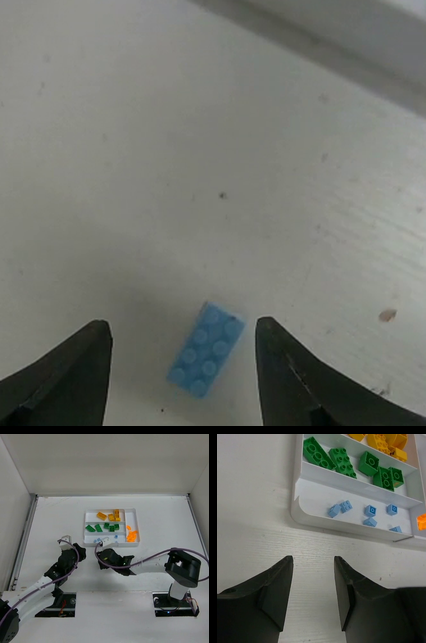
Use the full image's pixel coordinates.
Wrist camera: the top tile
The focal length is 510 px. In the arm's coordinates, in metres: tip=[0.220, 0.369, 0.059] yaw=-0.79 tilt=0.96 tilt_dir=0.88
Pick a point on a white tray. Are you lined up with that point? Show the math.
White tray: at (390, 49)
Going straight down, the gripper lands at: (199, 325)
Gap right in the picture ≈ 0.067 m
Gap up in the picture ≈ 0.092 m
Picture right, in the arm's axes = (cos(yaw), sin(yaw)) = (cos(-0.79), sin(-0.79)) = (0.704, -0.710)
Picture up, in the arm's axes = (-sin(yaw), cos(yaw)) = (0.710, 0.704)
Move = gap right × picture right + gap up × picture up = 0.067 × (0.704, -0.710) + 0.092 × (0.710, 0.704) = (0.112, 0.017) m
Goal = tip + move = (0.220, 0.369) + (0.112, 0.017) = (0.332, 0.386) m
Length of the move = √(0.112² + 0.017²) = 0.113 m
Lined up (within 0.02 m)? 0.113 ≥ 0.02, so no
